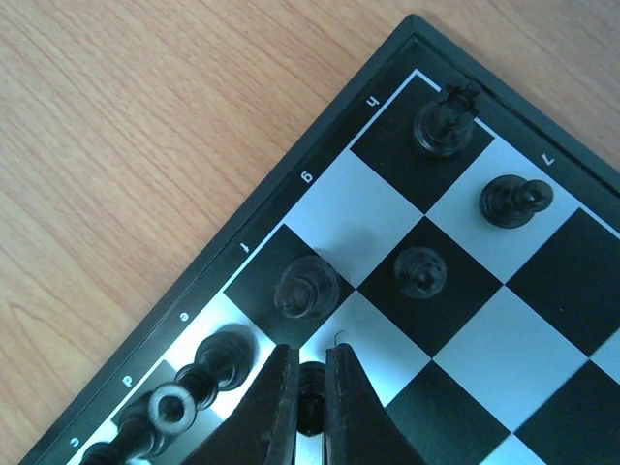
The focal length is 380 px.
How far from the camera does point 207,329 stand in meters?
0.128

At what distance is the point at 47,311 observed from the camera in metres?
0.157

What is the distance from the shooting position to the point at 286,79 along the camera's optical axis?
0.467 feet

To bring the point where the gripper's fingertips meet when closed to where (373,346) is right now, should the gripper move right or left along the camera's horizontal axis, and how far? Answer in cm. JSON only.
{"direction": "right", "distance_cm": 1.9}

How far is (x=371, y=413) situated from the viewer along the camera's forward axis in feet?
0.194

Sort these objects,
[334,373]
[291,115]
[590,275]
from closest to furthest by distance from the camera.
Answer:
1. [334,373]
2. [590,275]
3. [291,115]

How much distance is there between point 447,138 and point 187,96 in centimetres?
10.0

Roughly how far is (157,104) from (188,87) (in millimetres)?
14

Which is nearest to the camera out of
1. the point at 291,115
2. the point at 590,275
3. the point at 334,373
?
the point at 334,373

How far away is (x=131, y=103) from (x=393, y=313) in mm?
130

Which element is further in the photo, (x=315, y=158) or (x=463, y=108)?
(x=315, y=158)

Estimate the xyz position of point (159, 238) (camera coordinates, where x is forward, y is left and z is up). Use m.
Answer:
(0.149, 0.060, -0.003)

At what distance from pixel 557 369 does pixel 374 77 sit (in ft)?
0.344

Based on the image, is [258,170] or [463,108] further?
[258,170]

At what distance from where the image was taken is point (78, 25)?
6.15 inches

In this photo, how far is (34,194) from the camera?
15.8 centimetres

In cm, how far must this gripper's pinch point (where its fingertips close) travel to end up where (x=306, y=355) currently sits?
2.8

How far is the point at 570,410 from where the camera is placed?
11.0cm

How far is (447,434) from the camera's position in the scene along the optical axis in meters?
0.115

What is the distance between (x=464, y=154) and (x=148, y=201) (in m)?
0.117

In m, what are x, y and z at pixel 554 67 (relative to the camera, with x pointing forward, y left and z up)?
(0.128, -0.083, 0.056)

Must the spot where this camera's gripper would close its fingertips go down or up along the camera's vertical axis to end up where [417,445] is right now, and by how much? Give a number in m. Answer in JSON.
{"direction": "down", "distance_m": 0.032}

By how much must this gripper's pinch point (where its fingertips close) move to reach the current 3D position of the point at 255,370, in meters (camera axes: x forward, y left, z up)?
(0.029, 0.019, -0.012)

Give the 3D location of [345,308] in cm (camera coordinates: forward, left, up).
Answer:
(12.1, -1.1, -2.4)

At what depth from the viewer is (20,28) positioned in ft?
0.526

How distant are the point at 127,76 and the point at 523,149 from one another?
0.489ft

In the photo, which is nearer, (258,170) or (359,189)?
(359,189)
